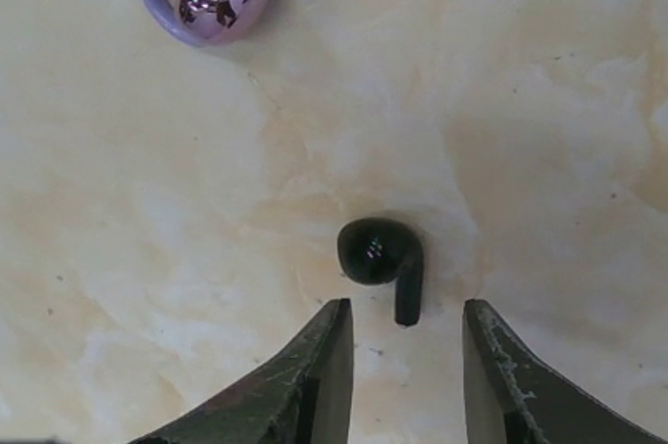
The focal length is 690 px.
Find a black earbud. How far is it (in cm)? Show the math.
Pixel: (382, 256)
Edges: (342, 272), (424, 272)
Span in the image = 424 - 342 = 82 px
Actual span ~ 1.9 cm
Depth = focal length * actual span / span in the image = 690 * 1.9 / 82 = 16.0 cm
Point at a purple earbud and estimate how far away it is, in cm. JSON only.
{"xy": [224, 0], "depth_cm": 12.1}
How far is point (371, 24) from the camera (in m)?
0.135
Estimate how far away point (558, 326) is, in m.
0.168
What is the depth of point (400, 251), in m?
0.154
